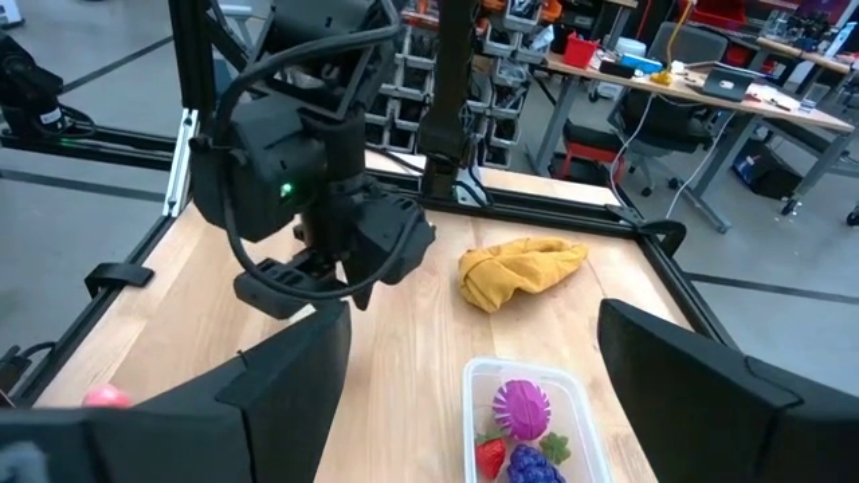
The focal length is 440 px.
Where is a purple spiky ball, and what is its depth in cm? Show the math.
Position in the image: (520, 403)
Endpoints: (500, 387), (544, 431)
Size in pixels = √((544 − 500)² + (431 − 387)²) = 62 px
Actual size ≈ 5.4 cm
Depth = focal length × actual size ÷ size in pixels = 440 × 5.4 ÷ 62 = 38.3 cm
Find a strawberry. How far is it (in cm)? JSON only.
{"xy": [490, 454], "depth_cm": 37.3}
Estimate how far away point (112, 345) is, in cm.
41.4
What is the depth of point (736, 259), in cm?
246.3
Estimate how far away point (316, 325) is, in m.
0.089
